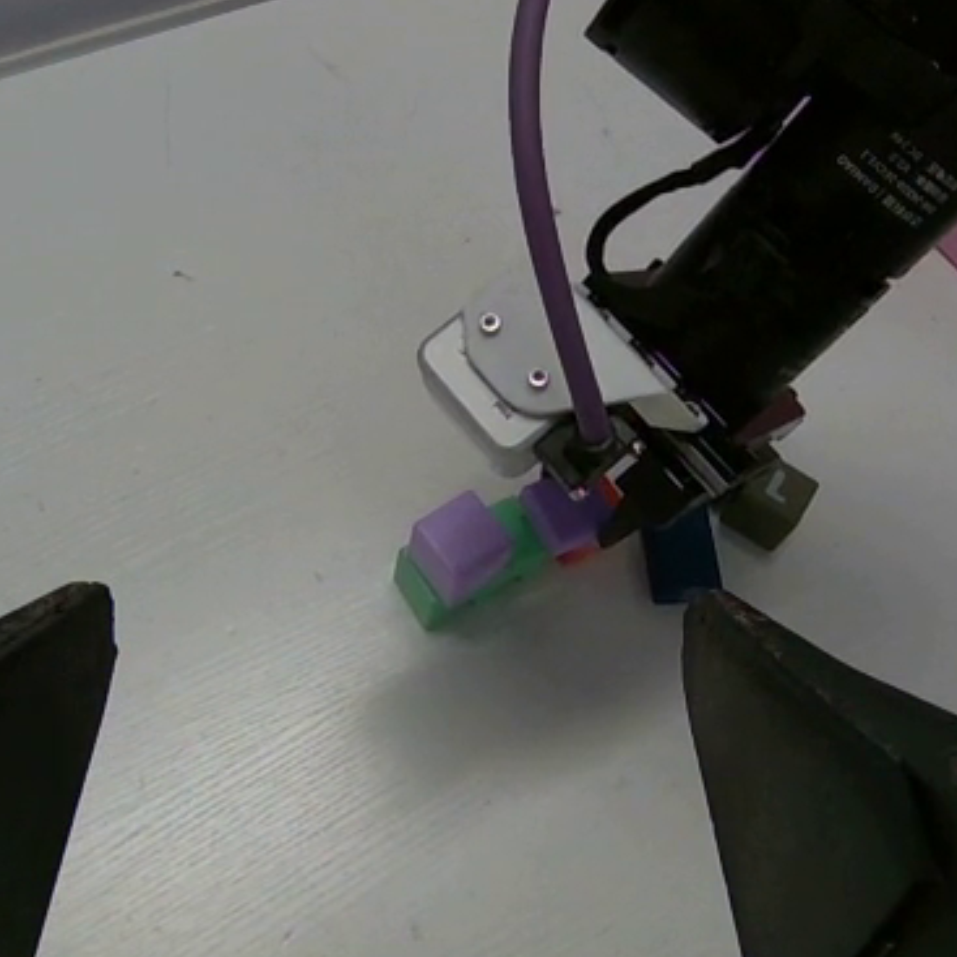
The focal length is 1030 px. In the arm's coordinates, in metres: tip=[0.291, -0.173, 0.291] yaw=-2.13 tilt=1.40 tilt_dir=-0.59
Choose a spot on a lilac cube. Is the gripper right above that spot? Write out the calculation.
Lilac cube: at (462, 548)
Going straight down, the gripper lands at: (315, 897)
Gap right in the picture ≈ 0.047 m
Gap up in the picture ≈ 0.120 m
Picture right, in the arm's axes = (cos(yaw), sin(yaw)) = (cos(-2.13), sin(-2.13)) = (-0.531, -0.848)
Picture up, in the arm's axes = (-sin(yaw), cos(yaw)) = (0.848, -0.531)
Move = gap right × picture right + gap up × picture up = 0.047 × (-0.531, -0.848) + 0.120 × (0.848, -0.531) = (0.077, -0.104) m
Goal = tip + move = (0.291, -0.173) + (0.077, -0.104) = (0.368, -0.277) m
Length of the move = √(0.077² + (-0.104)²) = 0.129 m
Lined up (within 0.02 m)? 0.129 ≥ 0.02, so no
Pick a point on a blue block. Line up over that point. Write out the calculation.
Blue block: at (684, 564)
Going straight down, the gripper lands at: (315, 897)
Gap right in the picture ≈ 0.156 m
Gap up in the picture ≈ 0.141 m
Picture right, in the arm's axes = (cos(yaw), sin(yaw)) = (cos(-2.13), sin(-2.13)) = (-0.531, -0.848)
Picture up, in the arm's axes = (-sin(yaw), cos(yaw)) = (0.848, -0.531)
Move = gap right × picture right + gap up × picture up = 0.156 × (-0.531, -0.848) + 0.141 × (0.848, -0.531) = (0.037, -0.207) m
Goal = tip + move = (0.291, -0.173) + (0.037, -0.207) = (0.328, -0.380) m
Length of the move = √(0.037² + (-0.207)²) = 0.210 m
Already lined up (within 0.02 m)? 0.210 ≥ 0.02, so no
